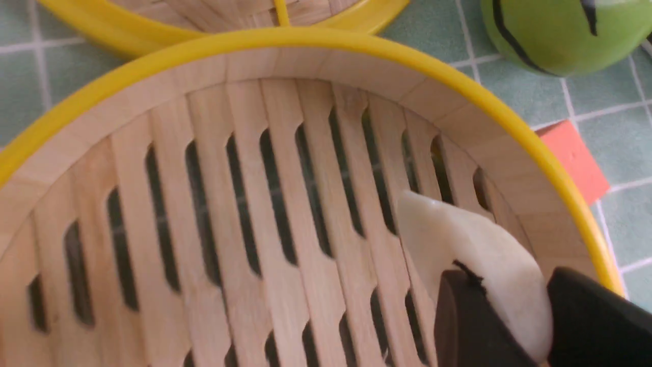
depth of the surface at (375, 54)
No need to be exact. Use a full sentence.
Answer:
The z-distance from the camera to the surface at (375, 54) is 16 cm.
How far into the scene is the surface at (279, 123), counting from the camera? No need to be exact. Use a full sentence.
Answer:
The surface at (279, 123) lies at roughly 18 cm from the camera.
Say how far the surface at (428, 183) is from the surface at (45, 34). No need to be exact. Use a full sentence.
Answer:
distance from the surface at (428, 183) to the surface at (45, 34) is roughly 17 cm
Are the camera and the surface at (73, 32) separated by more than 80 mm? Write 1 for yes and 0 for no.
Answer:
1
